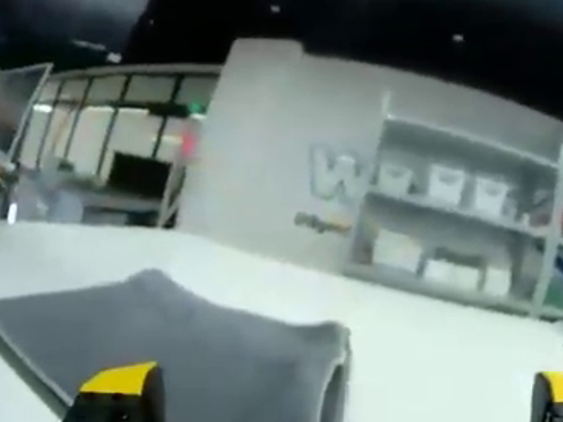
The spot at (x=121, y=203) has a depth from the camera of 2484 mm.
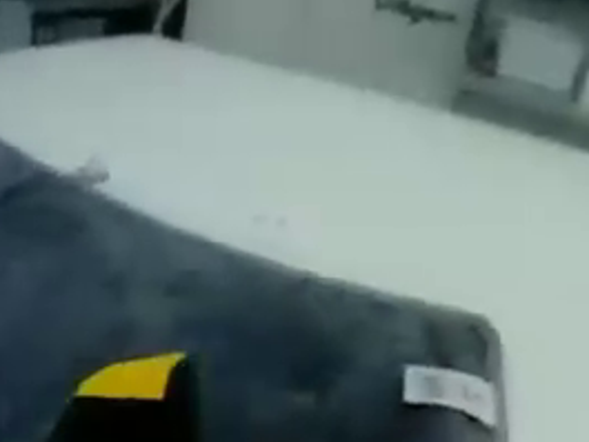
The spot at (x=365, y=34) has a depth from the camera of 2421 mm.
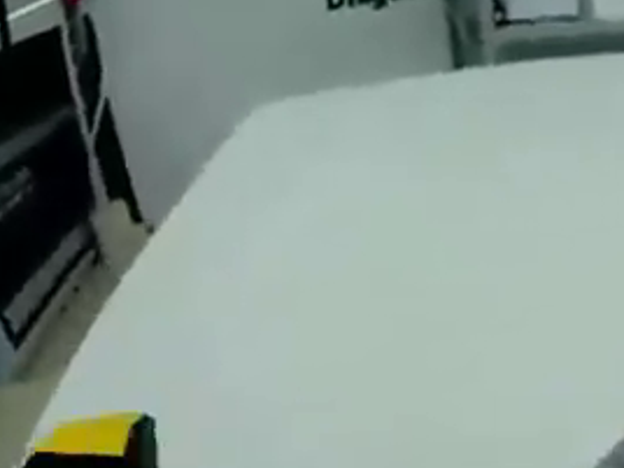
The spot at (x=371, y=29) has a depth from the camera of 2172 mm.
